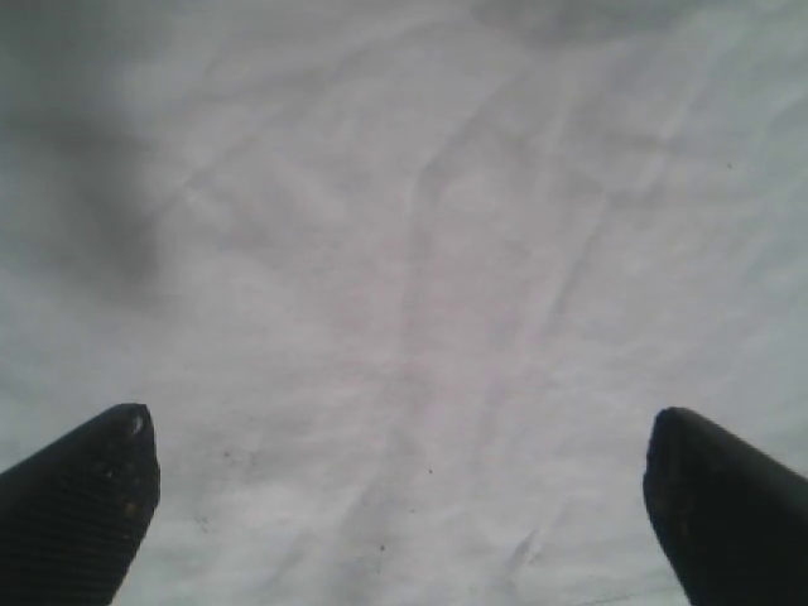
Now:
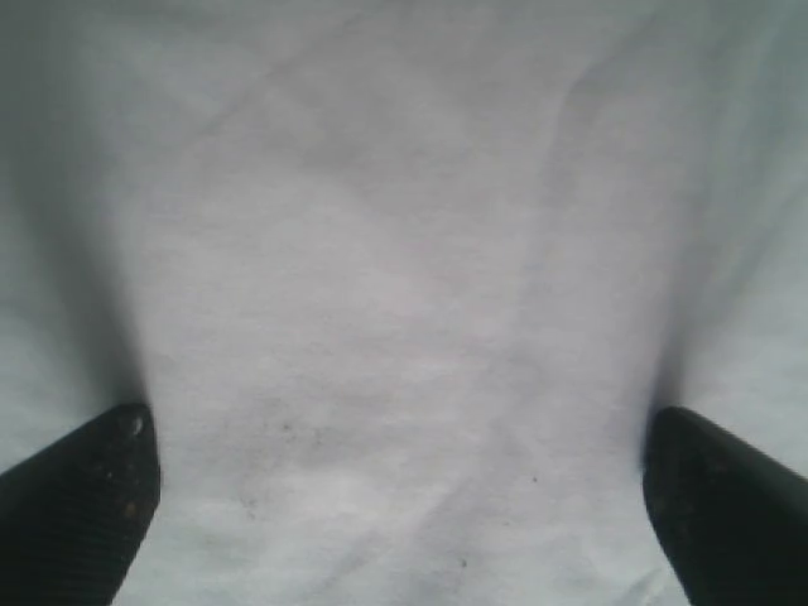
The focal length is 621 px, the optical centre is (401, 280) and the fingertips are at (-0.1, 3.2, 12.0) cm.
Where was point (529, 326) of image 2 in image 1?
[412, 351]
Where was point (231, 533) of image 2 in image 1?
[189, 547]
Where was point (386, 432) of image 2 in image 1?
[308, 448]
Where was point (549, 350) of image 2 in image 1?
[429, 368]
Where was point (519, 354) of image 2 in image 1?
[407, 374]
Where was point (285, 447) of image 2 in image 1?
[228, 470]
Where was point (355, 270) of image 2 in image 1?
[272, 323]
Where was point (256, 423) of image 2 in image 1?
[202, 453]
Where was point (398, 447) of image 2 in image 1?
[319, 459]
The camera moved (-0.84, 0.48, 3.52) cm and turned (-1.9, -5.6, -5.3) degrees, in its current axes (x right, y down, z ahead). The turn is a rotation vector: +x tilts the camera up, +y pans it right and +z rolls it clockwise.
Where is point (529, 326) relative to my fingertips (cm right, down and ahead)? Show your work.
Match in image 1: (412, 351)
Lens distortion: small
Corrected for the turn = (412, 351) rotated by (1.9, 5.6, 5.3) degrees = (467, 334)
Disparity in x = 467 − 529 = -62 px
Pixels from centre = 467 − 401 = 66 px
Depth = (focal length × move right − pixels from centre × move ahead) / disparity = (621 × (-0.84) − 66 × 3.52) / (-62) = (-521.64 − 232.32) / (-62) = -753.96 / (-62) = 12.2 cm
Right of the camera = (x − centre x) × depth / focal length = (529 − 401) × 12.2 / 621 = 2.5 cm
Down from the camera = (y − centre y) × depth / focal length = (326 − 280) × 12.2 / 621 = 0.9 cm
From the fingertips = (right, down, depth) − fingertips = (2.5, 0.9, 12.2) − (-0.1, 3.2, 12.0) = (2.6, -2.3, 0.2) cm
Would closing now pinch that exact spot? no
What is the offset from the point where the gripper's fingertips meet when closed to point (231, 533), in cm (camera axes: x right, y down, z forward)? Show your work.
Match in image 1: (189, 547)
Lens distortion: small
Corrected for the turn = (189, 547) rotated by (1.9, 5.6, 5.3) degrees = (235, 499)
Disparity in y = 499 − 533 = -34 px
Pixels from centre = 499 − 280 = 219 px
Depth = (focal length × move down − pixels from centre × move ahead) / disparity = (621 × 0.48 − 219 × 3.52) / (-34) = (298.08 − 770.88) / (-34) = -472.8 / (-34) = 13.9 cm
Right of the camera = (x − centre x) × depth / focal length = (231 − 401) × 13.9 / 621 = -3.8 cm
Down from the camera = (y − centre y) × depth / focal length = (533 − 280) × 13.9 / 621 = 5.7 cm
From the fingertips = (right, down, depth) − fingertips = (-3.8, 5.7, 13.9) − (-0.1, 3.2, 12.0) = (-3.7, 2.5, 1.9) cm
Would closing now pinch that exact spot? no
